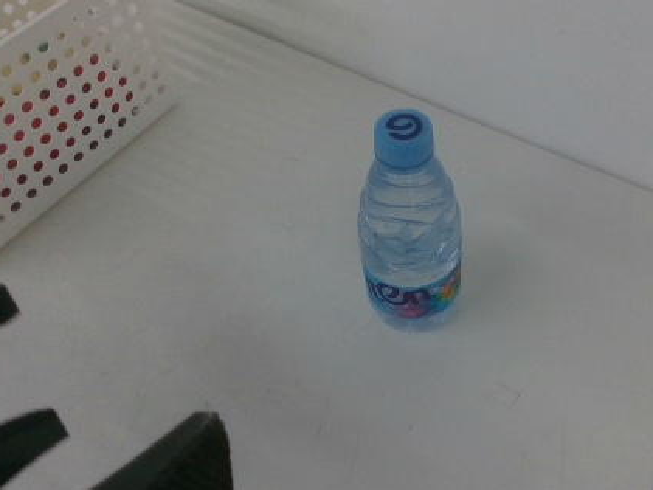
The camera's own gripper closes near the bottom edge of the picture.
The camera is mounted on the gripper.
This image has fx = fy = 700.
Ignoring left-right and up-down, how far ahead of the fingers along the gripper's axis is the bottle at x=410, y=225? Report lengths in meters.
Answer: 0.280 meters
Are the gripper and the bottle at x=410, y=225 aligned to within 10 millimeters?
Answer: nope
